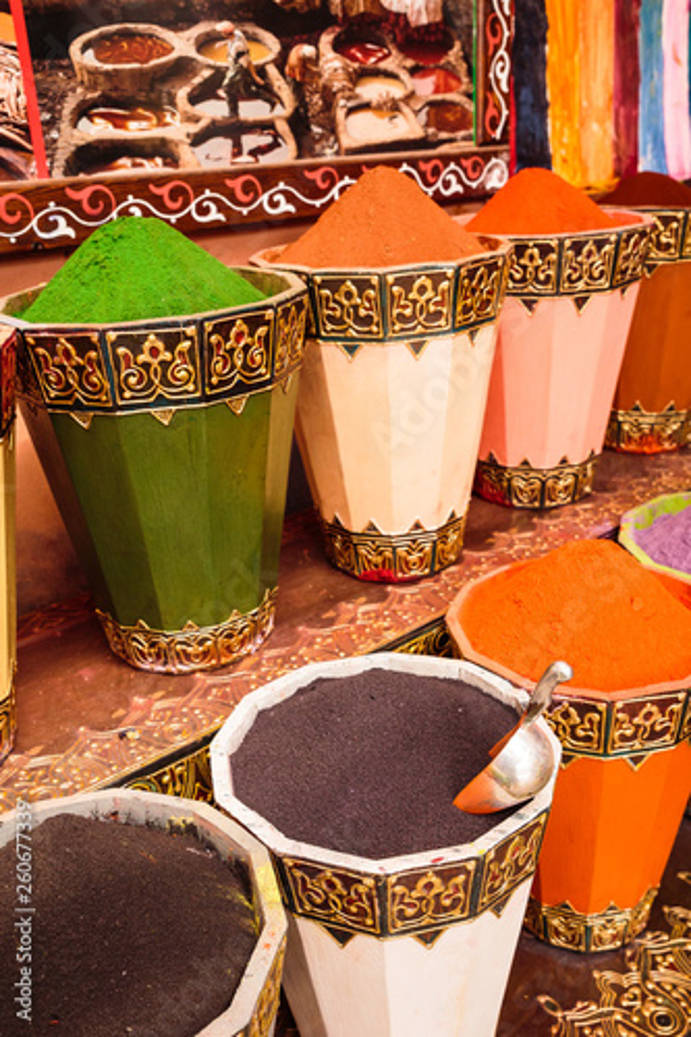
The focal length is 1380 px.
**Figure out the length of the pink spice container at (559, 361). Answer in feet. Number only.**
1.2

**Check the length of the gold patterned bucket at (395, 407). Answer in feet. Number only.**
1.1

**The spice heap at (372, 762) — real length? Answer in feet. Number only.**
0.8

